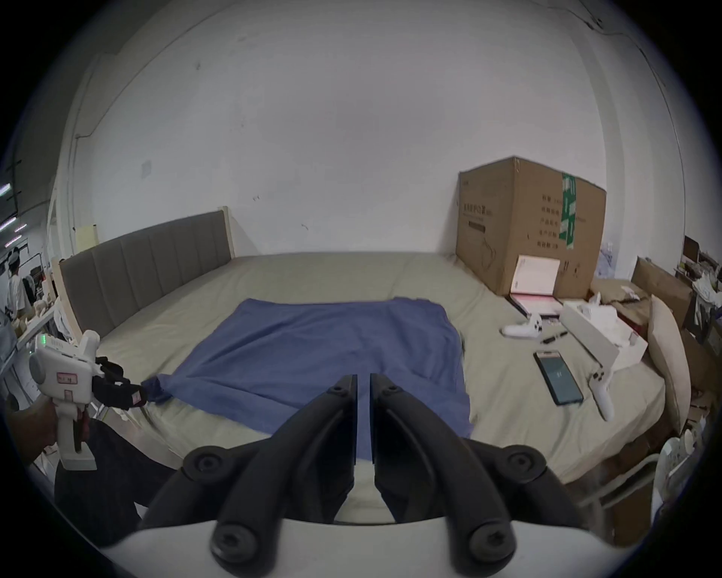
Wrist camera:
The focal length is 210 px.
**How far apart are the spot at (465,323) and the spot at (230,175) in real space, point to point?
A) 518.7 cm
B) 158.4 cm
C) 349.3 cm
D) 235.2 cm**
B

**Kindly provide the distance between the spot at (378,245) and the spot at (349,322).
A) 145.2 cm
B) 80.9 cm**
B

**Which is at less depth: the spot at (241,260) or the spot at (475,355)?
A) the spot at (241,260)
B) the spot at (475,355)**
B

